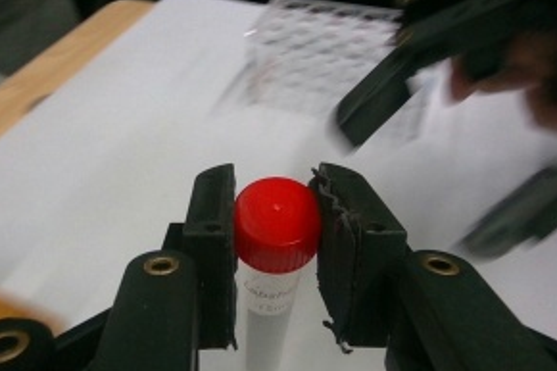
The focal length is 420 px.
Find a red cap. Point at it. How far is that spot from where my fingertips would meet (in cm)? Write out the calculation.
Where the fingertips would meet: pixel (274, 211), depth ≈ 11.2 cm
Red cap: pixel (277, 218), depth ≈ 9.5 cm
Forward = object depth − fingertip depth = 9.5 − 11.2 = -1.7 cm
Right of the fingertips ≈ -0.1 cm
Down from the fingertips ≈ 0.1 cm
Straight-line distance = √(forward² + right² + down²) = √((-1.7)² + (-0.1)² + 0.1²) = 1.7 cm
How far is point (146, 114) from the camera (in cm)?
40.1
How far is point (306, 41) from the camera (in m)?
0.363
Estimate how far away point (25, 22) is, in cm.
186.0
